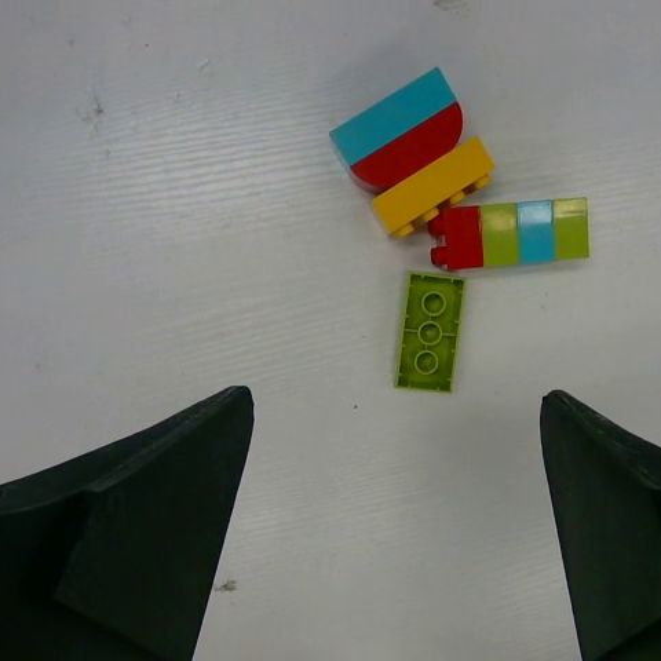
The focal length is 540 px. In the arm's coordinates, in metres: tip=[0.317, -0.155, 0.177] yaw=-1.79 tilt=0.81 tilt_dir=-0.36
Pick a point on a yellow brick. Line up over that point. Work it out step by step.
Yellow brick: pixel (400, 207)
Going straight down, the gripper lands at: (363, 345)
Offset right in the image ≈ 0.017 m
Offset up in the image ≈ 0.072 m
Image right, in the arm's axes = (cos(yaw), sin(yaw)) = (cos(-1.79), sin(-1.79)) = (-0.217, -0.976)
Image up, in the arm's axes = (-sin(yaw), cos(yaw)) = (0.976, -0.217)
Move = offset right * image right + offset up * image up = 0.017 * (-0.217, -0.976) + 0.072 * (0.976, -0.217) = (0.067, -0.032) m
New position = tip + move = (0.317, -0.155) + (0.067, -0.032) = (0.384, -0.187) m
Length of the move = sqrt(0.067^2 + (-0.032)^2) = 0.074 m
Lined up before the move (within 0.02 m)? 0.074 >= 0.02, so no
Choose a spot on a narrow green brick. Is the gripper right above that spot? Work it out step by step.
Narrow green brick: pixel (434, 296)
Going straight down, the gripper lands at: (363, 345)
Offset right in the image ≈ 0.039 m
Offset up in the image ≈ 0.028 m
Image right, in the arm's axes = (cos(yaw), sin(yaw)) = (cos(-1.79), sin(-1.79)) = (-0.217, -0.976)
Image up, in the arm's axes = (-sin(yaw), cos(yaw)) = (0.976, -0.217)
Move = offset right * image right + offset up * image up = 0.039 * (-0.217, -0.976) + 0.028 * (0.976, -0.217) = (0.019, -0.044) m
New position = tip + move = (0.317, -0.155) + (0.019, -0.044) = (0.336, -0.199) m
Length of the move = sqrt(0.019^2 + (-0.044)^2) = 0.048 m
Lined up (within 0.02 m)? 0.048 >= 0.02, so no
